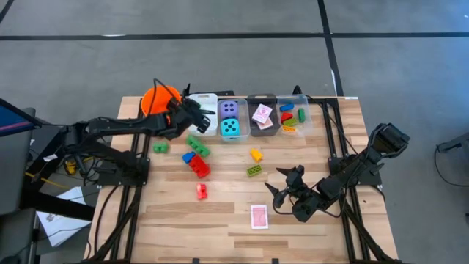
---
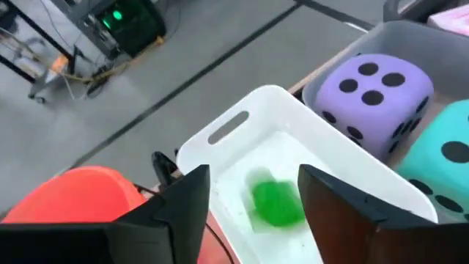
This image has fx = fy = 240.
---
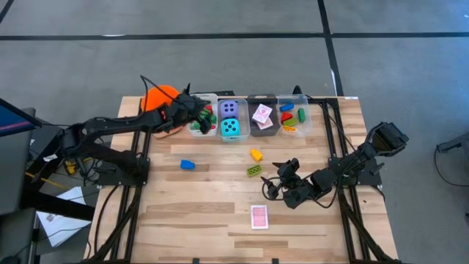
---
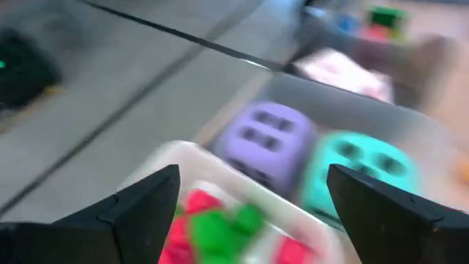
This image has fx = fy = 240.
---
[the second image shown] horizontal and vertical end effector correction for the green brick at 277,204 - Right: 32 millimeters; down: 96 millimeters
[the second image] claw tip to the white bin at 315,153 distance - 188 millimeters
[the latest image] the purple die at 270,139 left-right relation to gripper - Right
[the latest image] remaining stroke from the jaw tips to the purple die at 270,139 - 128 millimeters
